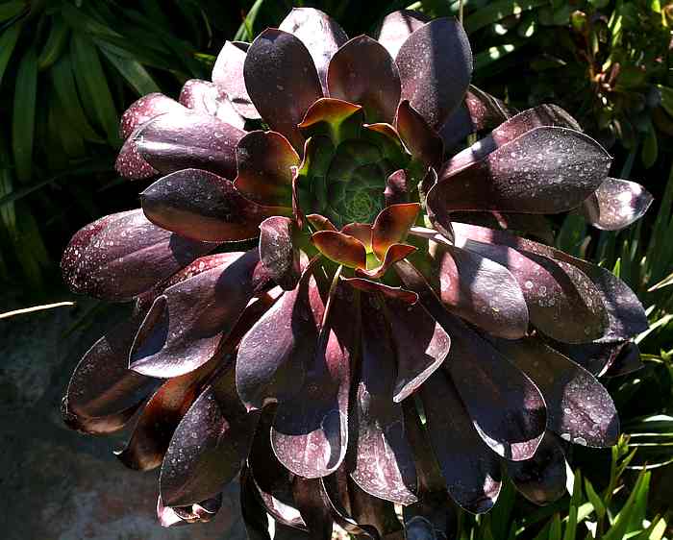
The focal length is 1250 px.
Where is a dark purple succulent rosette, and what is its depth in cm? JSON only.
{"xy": [351, 286], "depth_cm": 54.1}
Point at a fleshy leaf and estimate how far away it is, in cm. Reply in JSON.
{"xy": [380, 417], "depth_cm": 52.6}
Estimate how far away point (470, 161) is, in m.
0.550
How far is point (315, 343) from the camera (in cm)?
52.8
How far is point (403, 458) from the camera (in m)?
0.524
